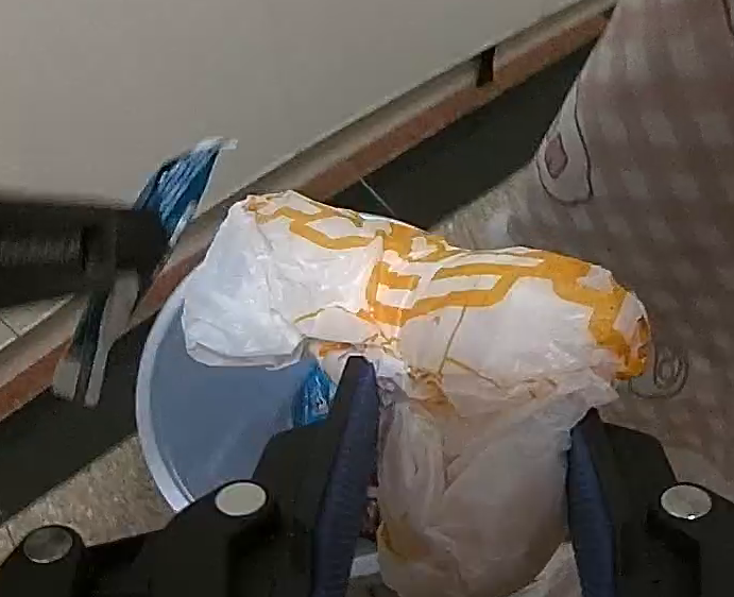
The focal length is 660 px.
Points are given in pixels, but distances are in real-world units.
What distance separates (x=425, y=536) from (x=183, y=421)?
0.374 m

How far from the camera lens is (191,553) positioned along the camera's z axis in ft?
0.243

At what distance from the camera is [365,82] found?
2.332 feet

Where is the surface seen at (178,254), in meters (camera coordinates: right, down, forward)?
(-0.218, -0.047, 0.737)

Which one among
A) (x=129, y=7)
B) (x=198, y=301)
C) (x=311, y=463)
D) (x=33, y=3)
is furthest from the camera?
(x=129, y=7)

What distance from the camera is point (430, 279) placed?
0.126 m

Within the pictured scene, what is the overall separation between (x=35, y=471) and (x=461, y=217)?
23.37 inches

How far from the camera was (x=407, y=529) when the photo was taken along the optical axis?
112 millimetres

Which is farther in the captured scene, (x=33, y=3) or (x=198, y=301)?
(x=33, y=3)

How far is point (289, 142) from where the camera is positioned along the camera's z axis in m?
0.714

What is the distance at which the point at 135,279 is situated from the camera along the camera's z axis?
0.640 feet

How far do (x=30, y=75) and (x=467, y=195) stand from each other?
0.517 meters

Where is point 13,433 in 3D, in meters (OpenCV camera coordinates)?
(-0.430, 0.173, 0.699)

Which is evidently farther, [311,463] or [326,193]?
[326,193]

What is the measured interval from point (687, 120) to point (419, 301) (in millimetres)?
123

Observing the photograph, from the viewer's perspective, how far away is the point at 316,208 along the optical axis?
0.519ft

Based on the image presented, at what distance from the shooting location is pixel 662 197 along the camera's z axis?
223mm

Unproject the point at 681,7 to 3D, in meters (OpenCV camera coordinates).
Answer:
(0.089, -0.083, 0.159)

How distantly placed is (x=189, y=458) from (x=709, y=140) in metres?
0.389

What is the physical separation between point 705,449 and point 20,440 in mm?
713

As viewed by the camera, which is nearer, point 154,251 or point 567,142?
point 154,251

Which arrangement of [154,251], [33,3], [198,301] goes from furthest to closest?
[33,3], [154,251], [198,301]

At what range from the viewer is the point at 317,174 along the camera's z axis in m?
0.778
